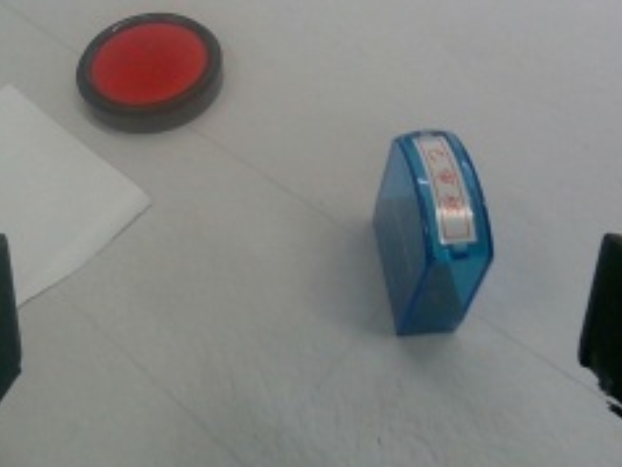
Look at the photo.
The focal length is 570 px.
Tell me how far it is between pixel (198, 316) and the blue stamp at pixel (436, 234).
94 mm

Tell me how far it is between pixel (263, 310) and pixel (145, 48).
143 mm

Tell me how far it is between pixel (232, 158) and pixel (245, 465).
125 mm

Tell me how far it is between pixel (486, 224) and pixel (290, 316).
79 mm

